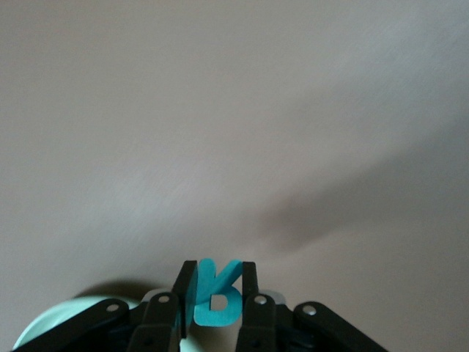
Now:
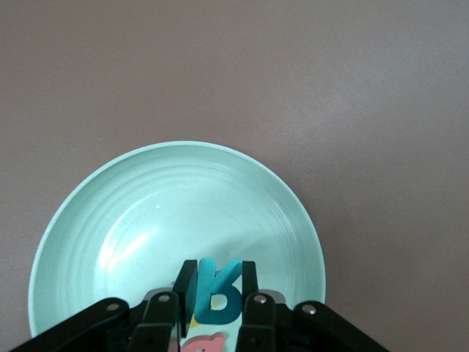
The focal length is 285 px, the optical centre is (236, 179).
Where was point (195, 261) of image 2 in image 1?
on the gripper
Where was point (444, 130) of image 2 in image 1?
[405, 268]
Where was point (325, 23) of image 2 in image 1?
[252, 138]
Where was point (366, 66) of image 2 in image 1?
[304, 190]
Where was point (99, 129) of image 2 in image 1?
[46, 263]
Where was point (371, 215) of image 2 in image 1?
out of view
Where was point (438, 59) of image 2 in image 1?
[412, 173]
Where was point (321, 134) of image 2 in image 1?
hidden
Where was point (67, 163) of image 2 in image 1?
[28, 290]
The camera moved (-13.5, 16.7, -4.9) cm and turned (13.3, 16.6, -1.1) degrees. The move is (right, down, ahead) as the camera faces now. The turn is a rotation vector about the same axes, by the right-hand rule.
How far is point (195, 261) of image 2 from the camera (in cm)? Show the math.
Match in image 1: it moves with the camera, so can't triangulate
Estimated depth ≈ 15.8 cm
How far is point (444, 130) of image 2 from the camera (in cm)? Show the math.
Match in image 1: (405, 268)
Lens distortion: small
With the camera's turn undone = (405, 268) rotated by (-13.3, -16.6, 1.1) degrees = (316, 334)
Parallax in y = 334 - 130 = 204 px
Pixels from centre = 334 - 179 = 155 px
Depth = (focal length × move down - pixels from centre × move ahead) / parallax = (285 × 16.7 - 155 × (-4.9)) / 204 = (4759.5 - (-759.5)) / 204 = 5519 / 204 = 27.1 cm
